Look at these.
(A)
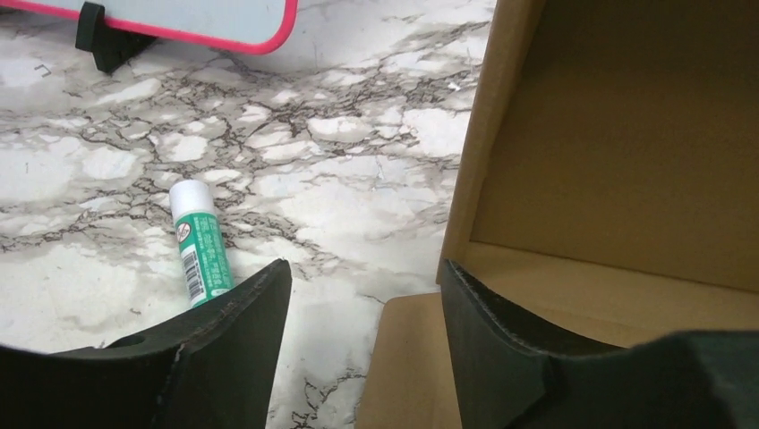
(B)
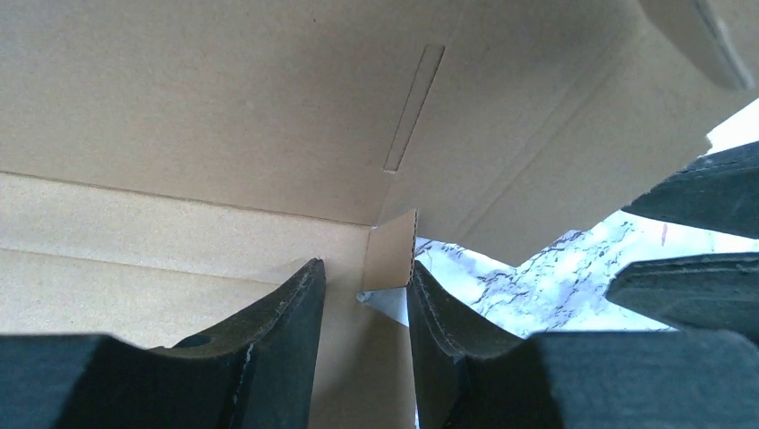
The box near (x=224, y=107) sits 7.6 centimeters from the gripper's fingertips.
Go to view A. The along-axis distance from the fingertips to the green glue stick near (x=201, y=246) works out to 2.0 centimeters.
